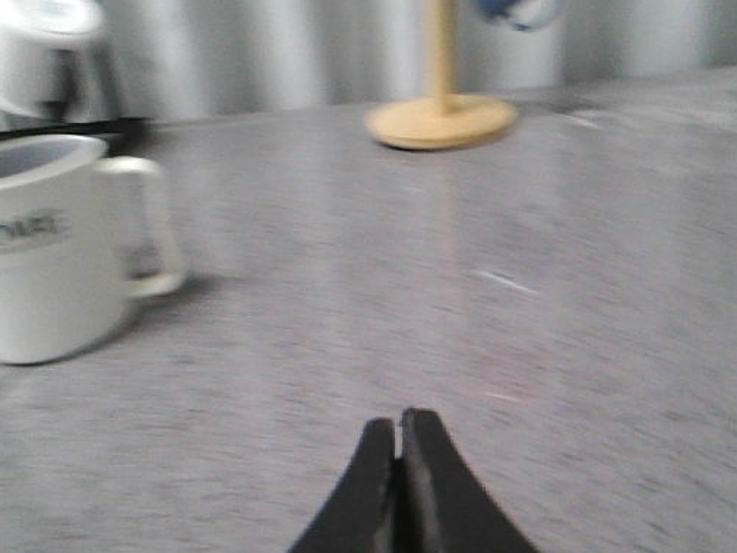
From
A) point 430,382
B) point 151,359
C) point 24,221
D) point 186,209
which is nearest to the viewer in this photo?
point 430,382

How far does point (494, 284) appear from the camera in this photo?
1.246 feet

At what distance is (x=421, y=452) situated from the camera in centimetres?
9.8

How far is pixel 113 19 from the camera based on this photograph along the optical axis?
0.767 metres

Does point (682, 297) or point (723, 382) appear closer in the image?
point (723, 382)

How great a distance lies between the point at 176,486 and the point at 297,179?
33.7cm

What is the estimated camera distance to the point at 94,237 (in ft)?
1.196

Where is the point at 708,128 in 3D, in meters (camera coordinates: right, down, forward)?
(0.264, -0.115, 0.554)

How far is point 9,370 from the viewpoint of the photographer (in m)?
0.369

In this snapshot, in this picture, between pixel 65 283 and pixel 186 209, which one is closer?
pixel 65 283

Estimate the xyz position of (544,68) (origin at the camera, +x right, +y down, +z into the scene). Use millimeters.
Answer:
(185, -219, 751)

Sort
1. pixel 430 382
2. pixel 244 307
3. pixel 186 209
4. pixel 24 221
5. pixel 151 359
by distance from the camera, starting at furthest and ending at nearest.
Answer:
pixel 186 209 > pixel 244 307 > pixel 151 359 > pixel 24 221 > pixel 430 382

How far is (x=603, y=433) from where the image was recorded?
26.8cm

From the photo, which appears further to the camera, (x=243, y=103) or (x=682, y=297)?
(x=243, y=103)

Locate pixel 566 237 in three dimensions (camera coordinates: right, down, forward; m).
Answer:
(0.116, -0.023, 0.418)

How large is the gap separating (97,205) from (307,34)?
44.4 centimetres

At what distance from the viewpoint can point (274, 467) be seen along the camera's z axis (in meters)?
0.277

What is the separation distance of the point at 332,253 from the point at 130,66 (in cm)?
46.9

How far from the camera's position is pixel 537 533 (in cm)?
23.1

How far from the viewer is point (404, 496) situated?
0.091 metres

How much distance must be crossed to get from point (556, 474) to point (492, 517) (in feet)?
0.604

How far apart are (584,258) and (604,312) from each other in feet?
0.190

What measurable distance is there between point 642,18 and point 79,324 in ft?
2.005
